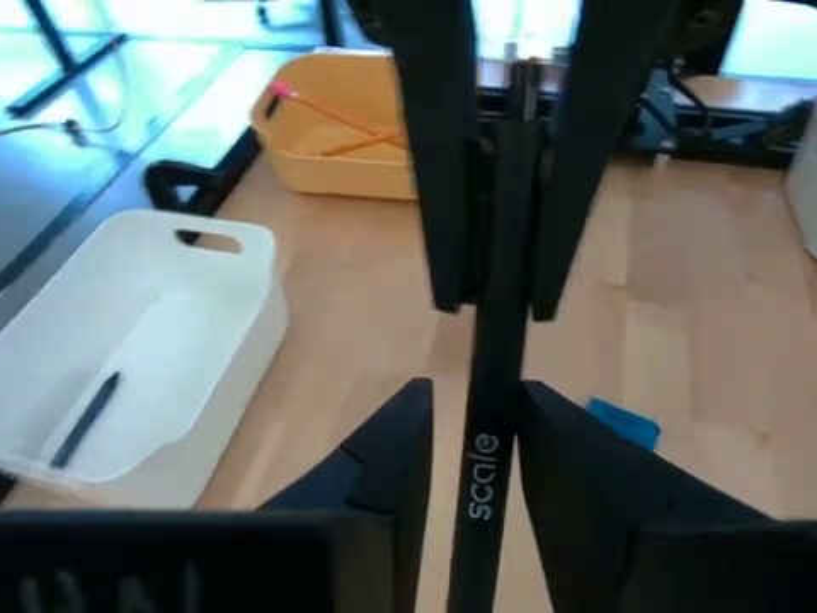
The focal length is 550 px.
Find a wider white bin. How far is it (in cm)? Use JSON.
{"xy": [159, 309], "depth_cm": 45.0}
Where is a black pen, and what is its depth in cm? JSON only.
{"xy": [102, 397], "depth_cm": 39.5}
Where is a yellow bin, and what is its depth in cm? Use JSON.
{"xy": [344, 82], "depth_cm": 57.8}
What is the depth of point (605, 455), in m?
0.073
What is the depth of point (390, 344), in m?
0.424
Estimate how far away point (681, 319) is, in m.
0.427
